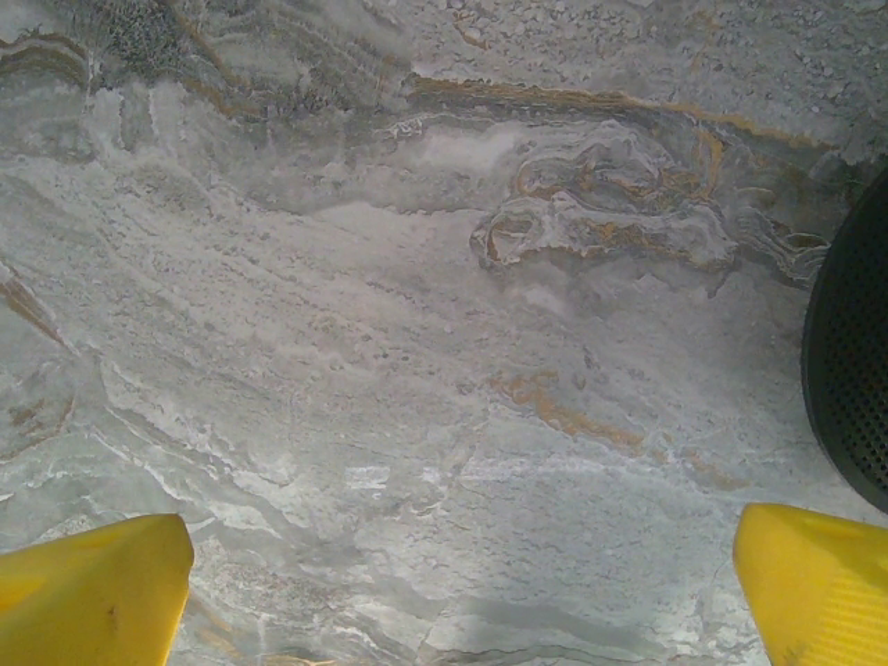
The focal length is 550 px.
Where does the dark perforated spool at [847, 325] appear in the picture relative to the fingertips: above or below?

The dark perforated spool at [847, 325] appears above the fingertips in the picture.

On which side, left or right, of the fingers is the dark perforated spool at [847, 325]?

I'd say right.

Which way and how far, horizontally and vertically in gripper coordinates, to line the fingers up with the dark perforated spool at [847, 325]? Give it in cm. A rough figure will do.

Shift 16 centimeters to the right and 2 centimeters down.

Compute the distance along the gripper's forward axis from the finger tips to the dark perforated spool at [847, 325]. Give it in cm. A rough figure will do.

13 centimeters from the fingertips.

